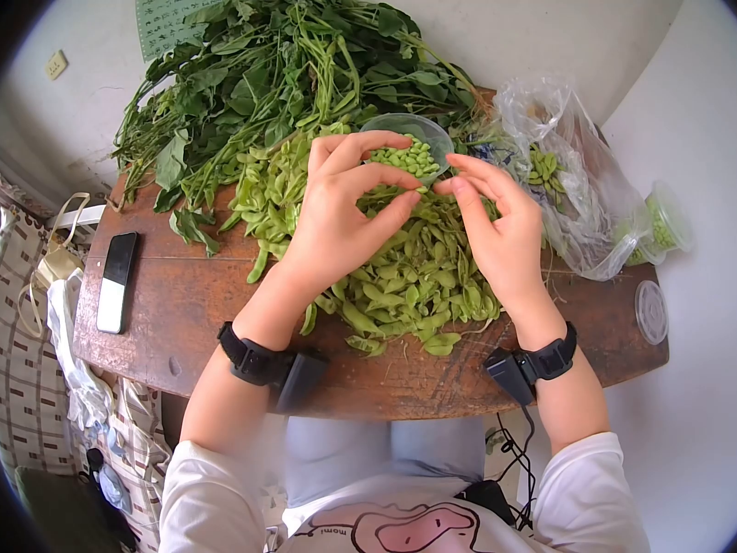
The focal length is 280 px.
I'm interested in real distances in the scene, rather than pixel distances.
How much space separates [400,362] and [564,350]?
172mm

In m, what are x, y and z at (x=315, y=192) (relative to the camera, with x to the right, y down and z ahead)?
(-0.041, -0.063, 0.204)

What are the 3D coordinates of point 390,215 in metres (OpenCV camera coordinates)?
(0.017, -0.049, 0.223)

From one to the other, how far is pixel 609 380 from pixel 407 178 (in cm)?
40.0

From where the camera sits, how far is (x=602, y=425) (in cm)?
20.3

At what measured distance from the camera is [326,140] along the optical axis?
215mm

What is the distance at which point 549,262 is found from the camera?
1.094ft

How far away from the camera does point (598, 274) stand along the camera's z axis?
11.56 inches

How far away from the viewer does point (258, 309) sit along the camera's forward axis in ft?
0.743

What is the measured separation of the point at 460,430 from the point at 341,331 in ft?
1.029

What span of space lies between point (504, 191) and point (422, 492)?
0.390 meters

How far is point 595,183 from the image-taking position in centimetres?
36.0

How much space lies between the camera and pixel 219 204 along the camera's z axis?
1.175ft

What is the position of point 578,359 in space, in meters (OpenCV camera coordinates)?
(0.213, 0.086, 0.222)

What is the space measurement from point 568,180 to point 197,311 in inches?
22.77

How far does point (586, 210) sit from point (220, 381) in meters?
0.551

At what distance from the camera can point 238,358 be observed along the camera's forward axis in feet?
0.709

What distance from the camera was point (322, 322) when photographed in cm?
30.5
